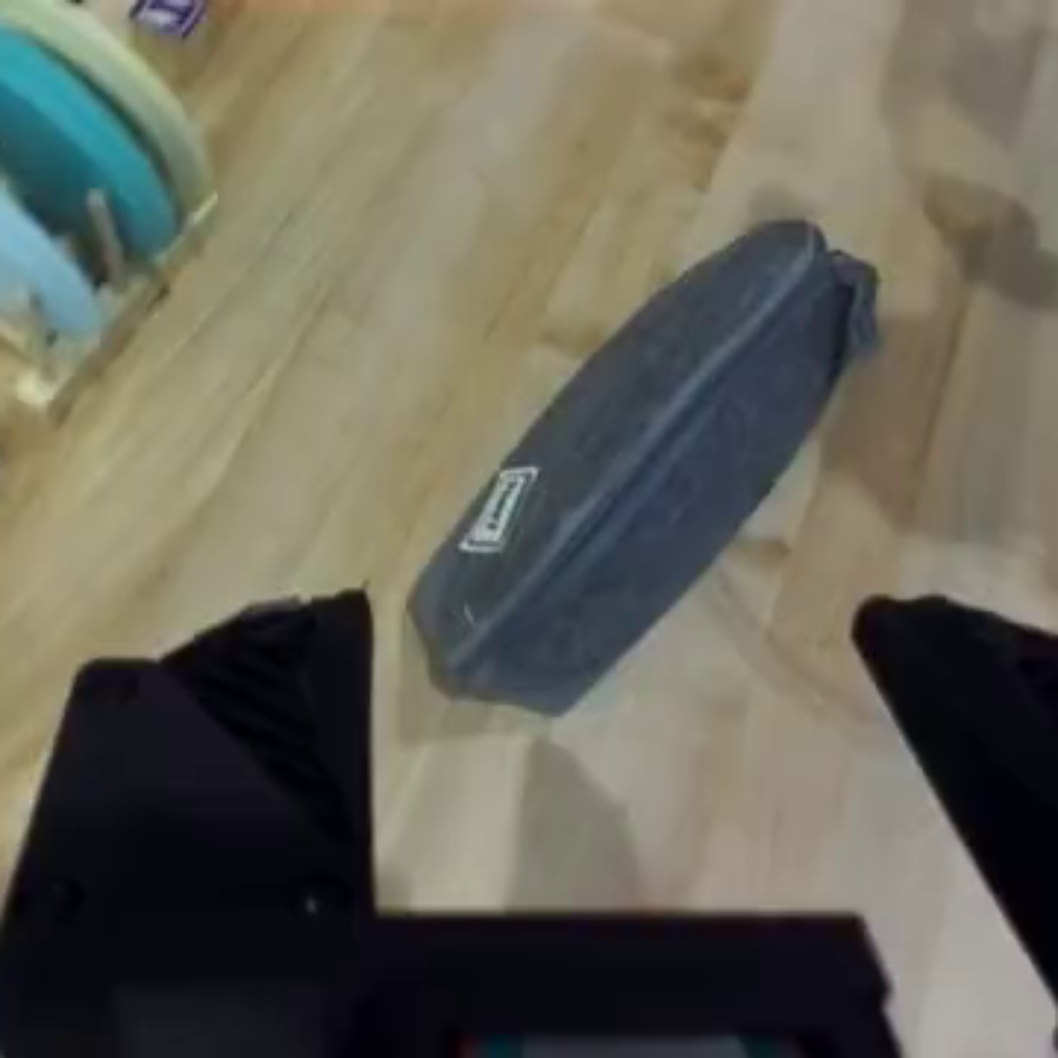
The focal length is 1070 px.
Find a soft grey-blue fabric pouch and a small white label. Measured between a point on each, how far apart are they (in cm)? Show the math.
Soft grey-blue fabric pouch: pixel (621, 498), depth ≈ 34.6 cm
Small white label: pixel (483, 542), depth ≈ 38.0 cm
Offset across the image ≈ 4.4 cm
Depth offset = 38.0 - 34.6 = 3.4 cm
Straight-line distance = √(offset across the image² + depth offset²) = √(4.4² + 3.4²) = 5.6 cm
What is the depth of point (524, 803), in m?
0.397
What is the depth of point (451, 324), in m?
0.474
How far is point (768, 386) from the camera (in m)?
0.397
